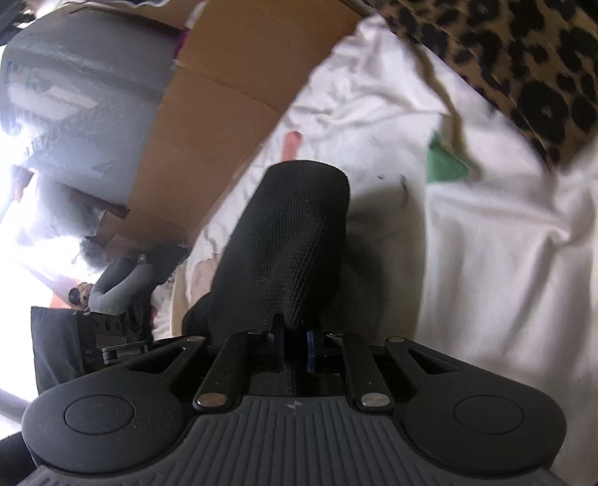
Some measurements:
- 3D dist point (458,134) to point (449,106): 0.029 m
- 3D dist point (528,274) to point (281,19): 0.432 m
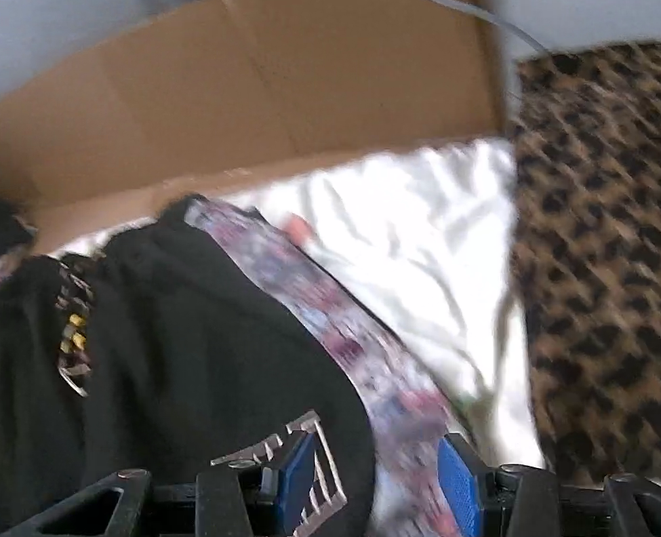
- 3D dist point (463,272) to point (641,51): 0.271 m
- 3D dist point (461,394) to point (454,38): 0.323 m
